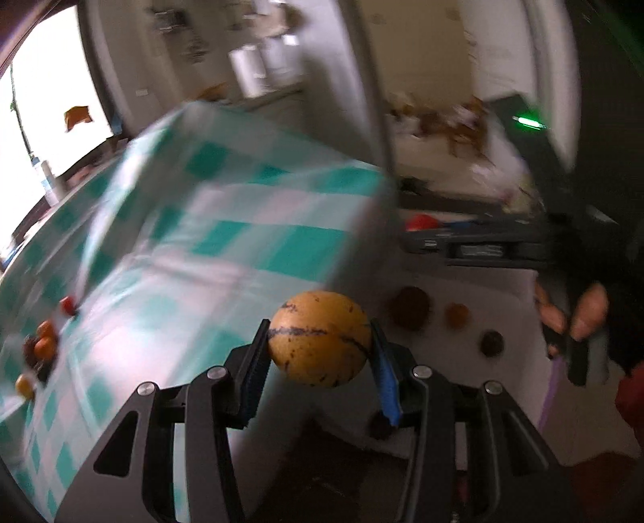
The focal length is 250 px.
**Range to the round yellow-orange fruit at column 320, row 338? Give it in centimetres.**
It's 9.0 centimetres away.

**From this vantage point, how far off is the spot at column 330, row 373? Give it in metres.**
Depth: 0.090 metres.

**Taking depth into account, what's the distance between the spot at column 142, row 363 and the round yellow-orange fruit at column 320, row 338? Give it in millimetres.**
roughly 167 millimetres

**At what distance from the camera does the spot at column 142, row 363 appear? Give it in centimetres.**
Its depth is about 15.3 centimetres.

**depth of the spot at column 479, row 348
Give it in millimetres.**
Roughly 307 millimetres from the viewpoint.

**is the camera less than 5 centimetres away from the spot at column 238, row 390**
No

